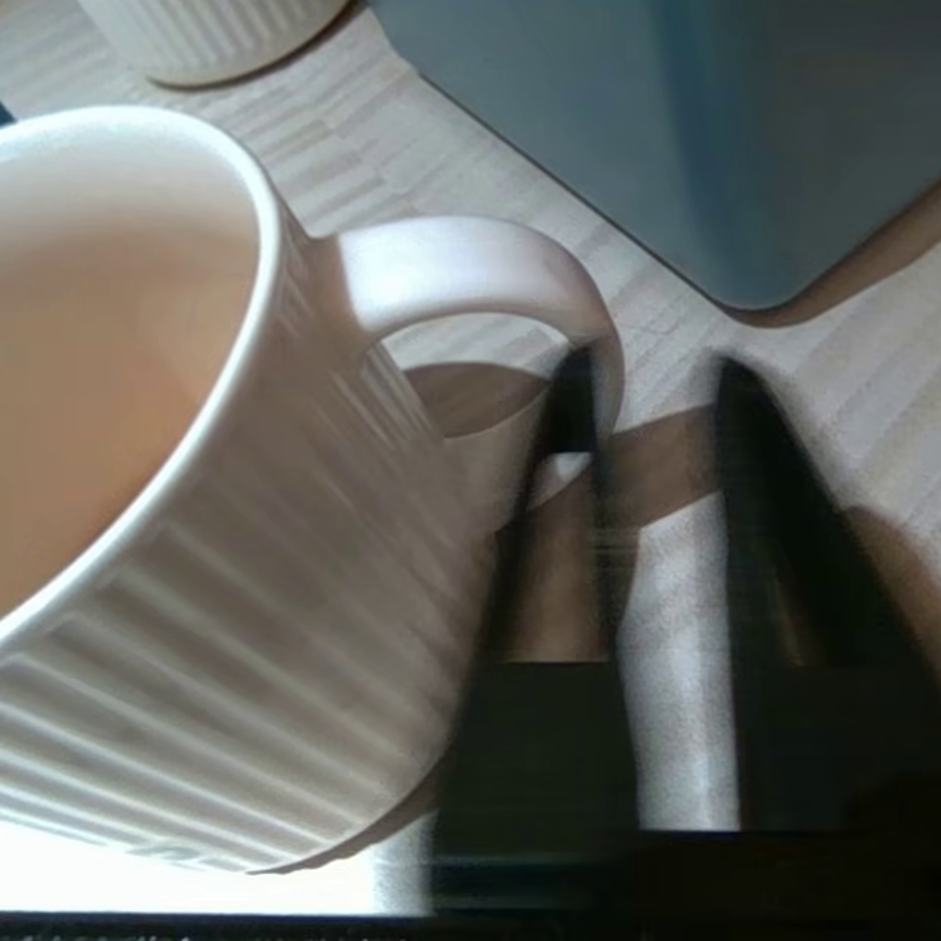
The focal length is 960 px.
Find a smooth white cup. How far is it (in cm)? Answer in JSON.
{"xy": [60, 528], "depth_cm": 17.0}
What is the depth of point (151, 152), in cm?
13.6
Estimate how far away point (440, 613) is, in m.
0.144
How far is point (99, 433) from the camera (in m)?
0.172
